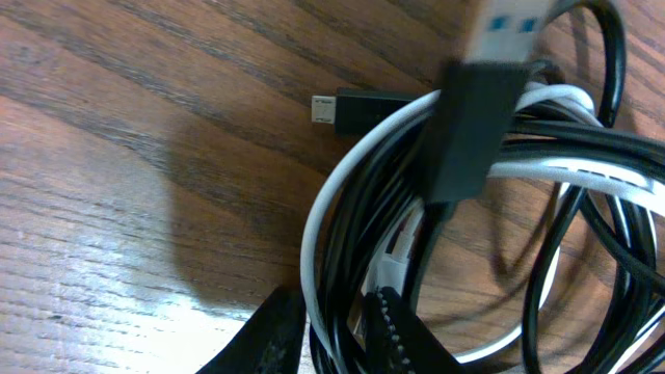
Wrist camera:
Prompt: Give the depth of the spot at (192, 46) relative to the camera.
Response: 7.9 cm

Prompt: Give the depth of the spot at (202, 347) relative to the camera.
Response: 9.6 cm

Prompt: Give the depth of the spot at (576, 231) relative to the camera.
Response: 11.8 cm

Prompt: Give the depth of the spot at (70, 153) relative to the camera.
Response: 7.8 cm

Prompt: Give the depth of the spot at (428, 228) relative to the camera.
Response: 9.1 cm

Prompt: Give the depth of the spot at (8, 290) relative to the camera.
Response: 8.2 cm

